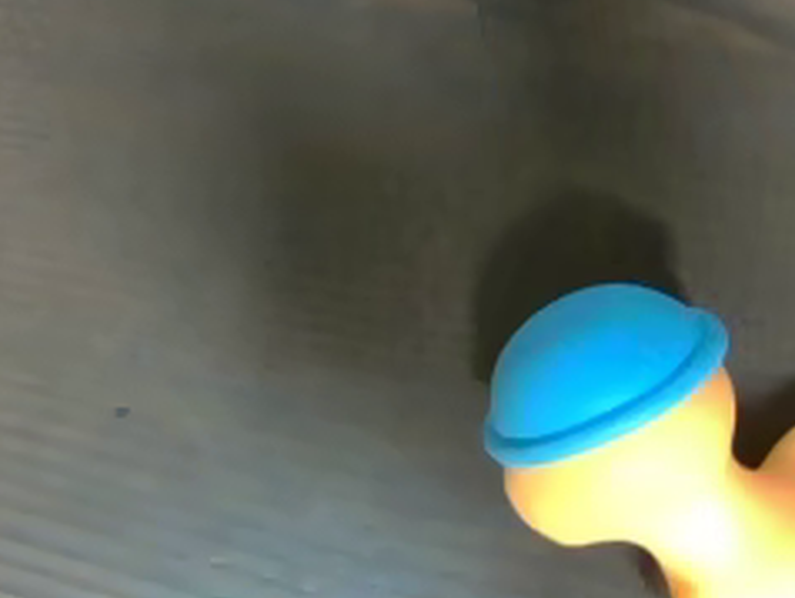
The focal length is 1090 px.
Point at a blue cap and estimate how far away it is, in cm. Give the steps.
Location: (609, 359)
Edge pixels: (490, 417), (702, 311)
Span in the image = √((702 - 490)² + (417 - 311)²) = 237 px
Real span ≈ 4.7 cm
Depth = focal length · real span / span in the image = 1090 · 4.7 / 237 = 21.6 cm
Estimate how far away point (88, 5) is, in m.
0.293
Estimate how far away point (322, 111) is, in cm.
28.0
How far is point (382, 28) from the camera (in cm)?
28.1
